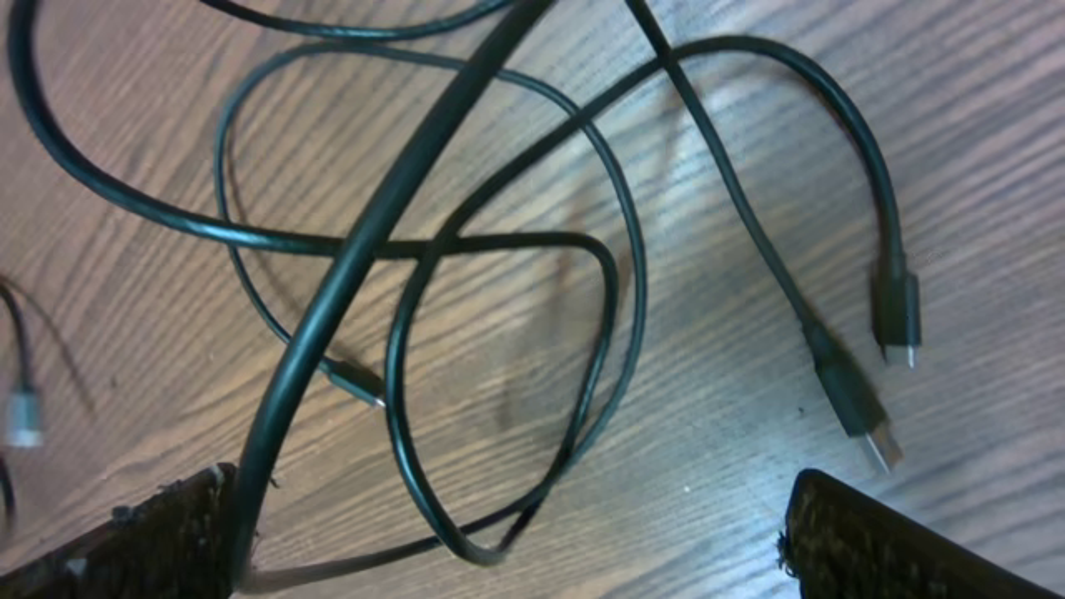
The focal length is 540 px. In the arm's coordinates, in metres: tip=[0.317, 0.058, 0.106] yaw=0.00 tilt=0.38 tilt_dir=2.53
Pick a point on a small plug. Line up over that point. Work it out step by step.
Small plug: at (896, 292)
Spot straight below the gripper: (625, 328)
Offset right in the picture ≈ 0.084 m
Offset up in the picture ≈ 0.021 m
Picture right, in the arm's axes = (cos(yaw), sin(yaw)) = (cos(0.00), sin(0.00)) = (1.000, 0.000)
Picture up, in the arm's axes = (-sin(yaw), cos(yaw)) = (0.000, 1.000)
Move = offset right * picture right + offset up * picture up = 0.084 * (1.000, 0.000) + 0.021 * (0.000, 1.000) = (0.084, 0.021) m
New position = tip + move = (0.317, 0.058) + (0.084, 0.021) = (0.401, 0.079) m
Length of the move = sqrt(0.084^2 + 0.021^2) = 0.087 m
Lined up to begin with (within 0.02 m)? 0.087 >= 0.02, so no
